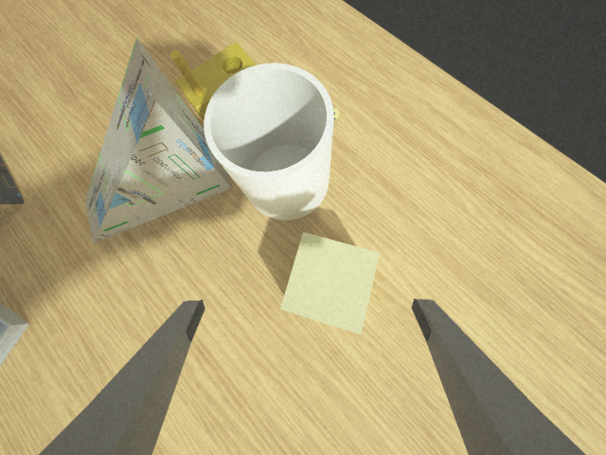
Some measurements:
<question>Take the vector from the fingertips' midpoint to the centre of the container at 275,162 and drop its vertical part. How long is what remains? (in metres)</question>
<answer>0.12 meters.</answer>
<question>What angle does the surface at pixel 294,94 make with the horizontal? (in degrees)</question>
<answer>90 deg.</answer>
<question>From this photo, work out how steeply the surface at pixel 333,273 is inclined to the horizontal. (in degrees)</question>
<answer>0 deg.</answer>
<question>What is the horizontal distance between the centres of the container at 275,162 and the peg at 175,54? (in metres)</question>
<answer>0.10 meters.</answer>
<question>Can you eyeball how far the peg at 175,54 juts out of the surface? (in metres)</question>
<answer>0.04 meters.</answer>
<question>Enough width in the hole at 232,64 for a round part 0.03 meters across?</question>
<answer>No.</answer>
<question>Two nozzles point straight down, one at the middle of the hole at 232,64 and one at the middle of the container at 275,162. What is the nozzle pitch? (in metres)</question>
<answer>0.10 meters.</answer>
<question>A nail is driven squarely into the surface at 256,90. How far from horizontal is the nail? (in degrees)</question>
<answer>0 deg.</answer>
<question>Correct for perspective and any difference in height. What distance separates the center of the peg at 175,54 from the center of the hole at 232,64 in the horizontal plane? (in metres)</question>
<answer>0.04 meters.</answer>
